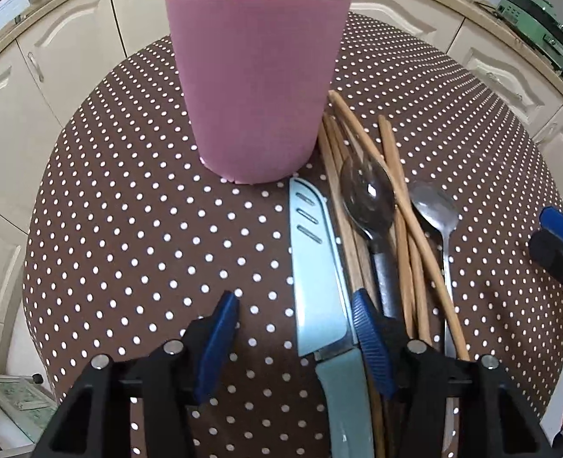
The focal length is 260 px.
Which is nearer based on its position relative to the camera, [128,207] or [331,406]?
[331,406]

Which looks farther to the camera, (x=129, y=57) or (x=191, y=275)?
(x=129, y=57)

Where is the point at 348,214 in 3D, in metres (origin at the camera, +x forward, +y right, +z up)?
(0.129, 0.034, 0.007)

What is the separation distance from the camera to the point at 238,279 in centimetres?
11.9

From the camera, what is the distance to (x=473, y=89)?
233mm

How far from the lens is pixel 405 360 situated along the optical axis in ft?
0.235

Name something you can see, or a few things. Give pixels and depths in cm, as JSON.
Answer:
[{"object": "silver spoon", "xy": [436, 209], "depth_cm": 13.9}, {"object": "pink cup", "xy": [257, 72], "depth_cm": 8.2}, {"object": "dark-handled spoon", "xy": [365, 197], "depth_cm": 12.2}, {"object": "light-blue knife", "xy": [318, 281], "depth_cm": 12.0}, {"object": "dotted brown table", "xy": [121, 243], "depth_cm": 12.0}]

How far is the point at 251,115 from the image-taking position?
0.101 meters

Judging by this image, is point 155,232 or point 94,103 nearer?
point 155,232

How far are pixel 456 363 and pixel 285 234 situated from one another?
0.317 feet

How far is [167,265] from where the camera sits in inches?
4.63

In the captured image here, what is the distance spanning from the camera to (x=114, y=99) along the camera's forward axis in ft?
0.550

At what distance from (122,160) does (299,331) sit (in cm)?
14.6

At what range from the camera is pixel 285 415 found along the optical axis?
0.095m

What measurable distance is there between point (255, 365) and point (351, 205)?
0.088 metres

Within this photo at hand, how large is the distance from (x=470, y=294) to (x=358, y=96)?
0.164 metres

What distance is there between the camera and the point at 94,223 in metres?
0.123

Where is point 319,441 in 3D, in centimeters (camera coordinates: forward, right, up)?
(9.1, 1.7, -9.8)
